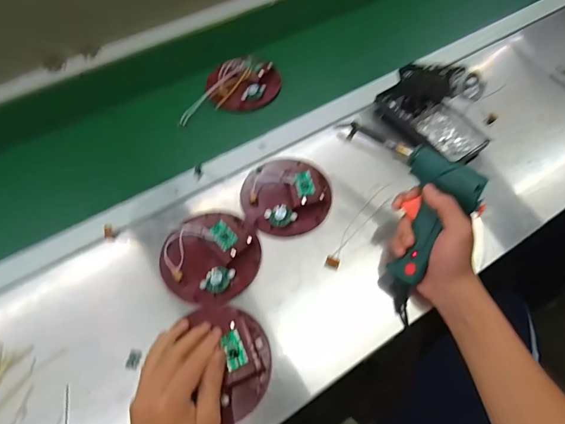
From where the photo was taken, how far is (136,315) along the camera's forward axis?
44.5 cm

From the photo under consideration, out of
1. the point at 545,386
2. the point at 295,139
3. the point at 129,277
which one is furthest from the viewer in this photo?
the point at 295,139

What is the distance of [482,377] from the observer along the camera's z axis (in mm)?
363

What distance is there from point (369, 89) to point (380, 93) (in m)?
0.019

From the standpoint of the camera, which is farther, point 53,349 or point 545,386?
point 53,349

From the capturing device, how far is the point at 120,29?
1.010m

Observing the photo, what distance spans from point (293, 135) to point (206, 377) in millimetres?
365

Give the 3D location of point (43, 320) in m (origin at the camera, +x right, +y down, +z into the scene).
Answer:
(-0.274, 0.126, 0.450)

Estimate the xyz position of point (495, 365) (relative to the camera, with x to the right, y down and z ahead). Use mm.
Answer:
(213, 153, 350)

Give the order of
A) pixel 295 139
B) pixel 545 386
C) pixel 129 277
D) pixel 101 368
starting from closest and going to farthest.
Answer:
pixel 545 386 → pixel 101 368 → pixel 129 277 → pixel 295 139

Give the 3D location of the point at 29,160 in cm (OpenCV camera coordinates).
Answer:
(-54.3, -11.2, 84.9)

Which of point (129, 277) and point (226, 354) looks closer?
point (226, 354)

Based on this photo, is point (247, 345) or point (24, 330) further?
point (24, 330)

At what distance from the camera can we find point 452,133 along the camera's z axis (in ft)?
1.732

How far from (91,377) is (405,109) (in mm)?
542

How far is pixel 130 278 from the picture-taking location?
0.470m

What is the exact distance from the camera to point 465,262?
0.379m

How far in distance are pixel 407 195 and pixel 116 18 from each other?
0.941 meters

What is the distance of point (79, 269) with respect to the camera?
19.07 inches

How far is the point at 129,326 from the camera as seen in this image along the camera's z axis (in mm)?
438

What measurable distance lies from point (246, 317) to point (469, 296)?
9.53 inches

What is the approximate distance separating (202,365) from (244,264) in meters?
0.130

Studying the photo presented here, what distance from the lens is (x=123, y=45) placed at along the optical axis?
0.735 m
